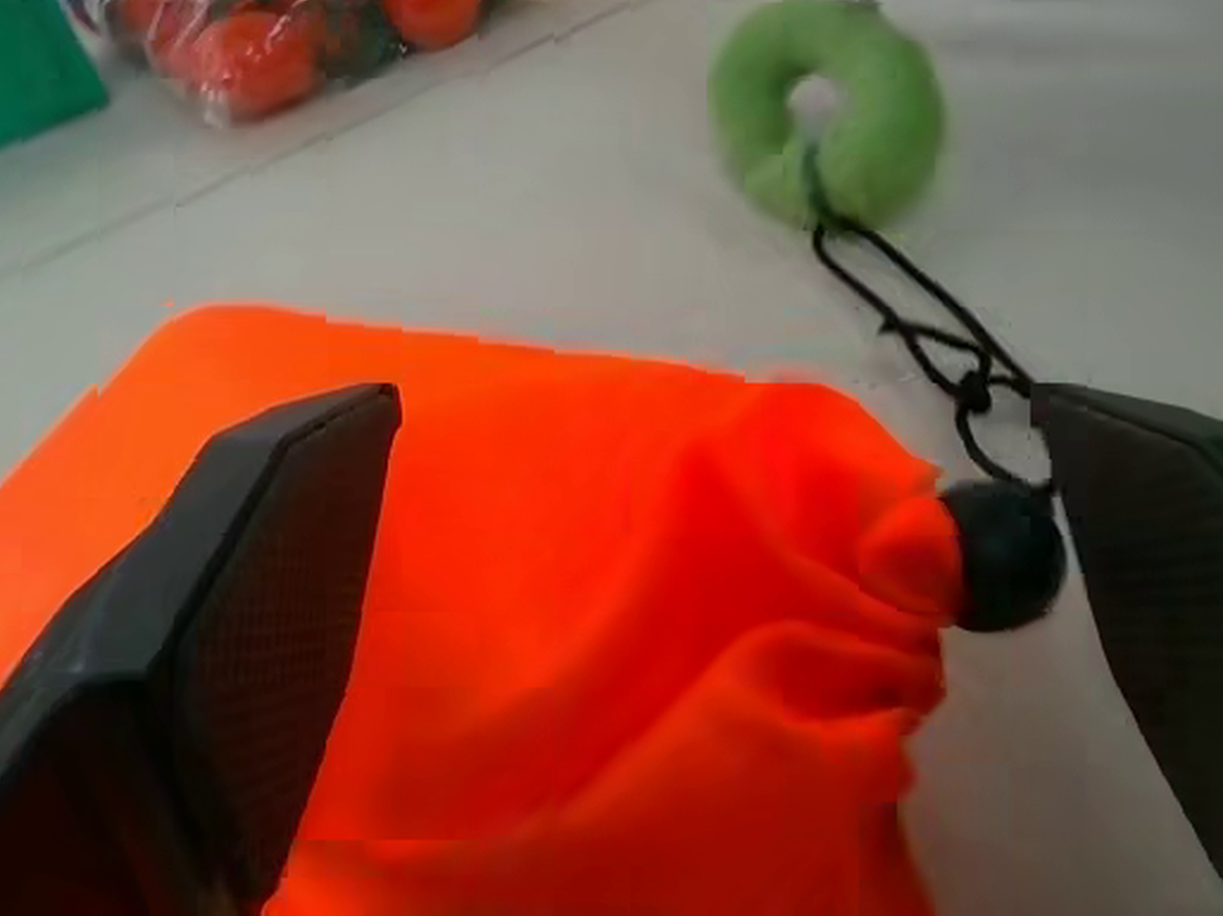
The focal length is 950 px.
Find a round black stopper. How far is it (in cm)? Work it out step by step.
Location: (1002, 550)
Opposite edges: (997, 482), (1014, 629)
Apparent size = sqrt((1014 - 997)**2 + (629 - 482)**2) = 148 px
Physical size ~ 1.5 cm
Depth = focal length * physical size / apparent size = 950 * 1.5 / 148 = 9.6 cm
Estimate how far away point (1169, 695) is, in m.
0.076
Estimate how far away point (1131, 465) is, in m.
0.083
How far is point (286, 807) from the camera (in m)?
0.071
